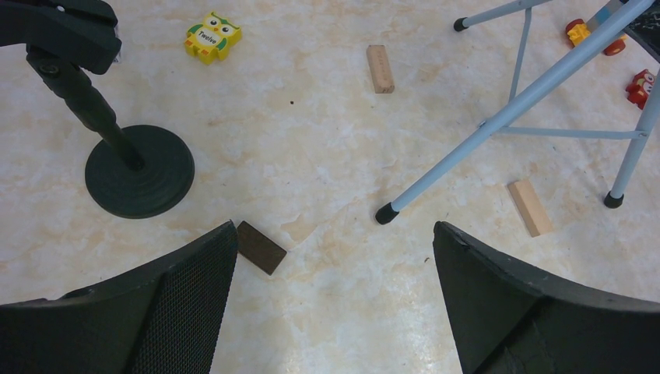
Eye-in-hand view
What forward distance along the tool axis separates the fingertips from the dark brown block at (265, 253), in inches?
Answer:
3.8 in.
Does the dark brown block at (265, 253) lie left or right of the jaws?
Answer:
Left.
